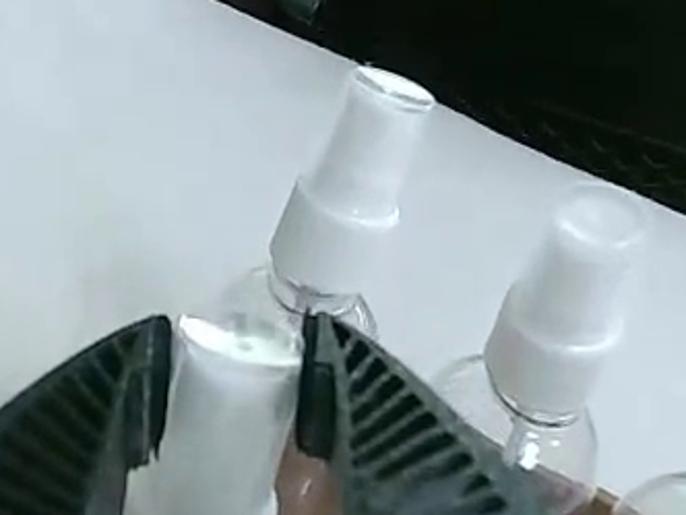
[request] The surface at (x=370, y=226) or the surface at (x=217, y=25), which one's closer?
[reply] surface at (x=370, y=226)
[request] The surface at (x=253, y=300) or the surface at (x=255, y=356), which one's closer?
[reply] surface at (x=255, y=356)
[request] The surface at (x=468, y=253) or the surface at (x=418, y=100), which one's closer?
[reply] surface at (x=418, y=100)
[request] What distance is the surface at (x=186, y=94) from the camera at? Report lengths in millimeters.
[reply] 411
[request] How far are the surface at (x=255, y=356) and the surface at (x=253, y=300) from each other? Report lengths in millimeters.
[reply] 70
